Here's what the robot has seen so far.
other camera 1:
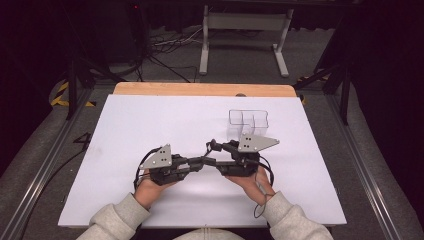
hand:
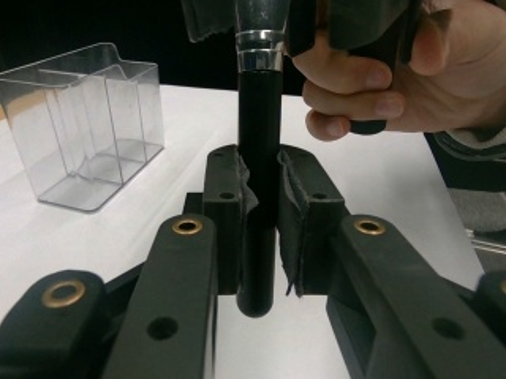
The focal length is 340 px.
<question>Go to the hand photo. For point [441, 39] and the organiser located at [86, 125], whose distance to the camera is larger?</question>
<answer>the organiser located at [86, 125]</answer>
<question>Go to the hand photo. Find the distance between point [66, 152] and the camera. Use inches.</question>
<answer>9.6 in</answer>
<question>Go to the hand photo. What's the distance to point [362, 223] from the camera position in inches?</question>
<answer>3.1 in</answer>
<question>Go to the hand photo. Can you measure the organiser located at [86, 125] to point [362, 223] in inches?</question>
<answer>8.7 in</answer>
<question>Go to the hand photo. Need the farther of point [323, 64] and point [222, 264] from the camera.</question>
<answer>point [323, 64]</answer>
